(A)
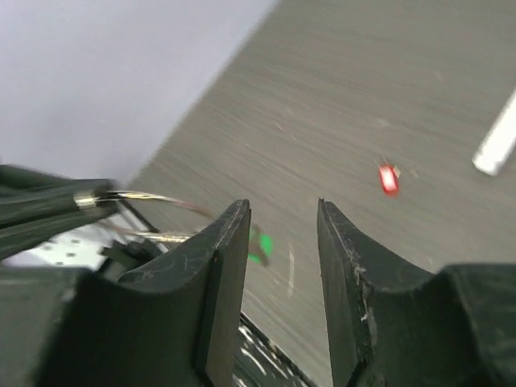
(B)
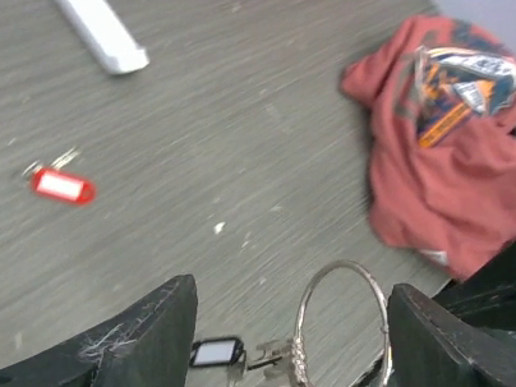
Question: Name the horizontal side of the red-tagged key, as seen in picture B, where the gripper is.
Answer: Right

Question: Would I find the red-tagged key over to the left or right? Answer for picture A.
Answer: Right

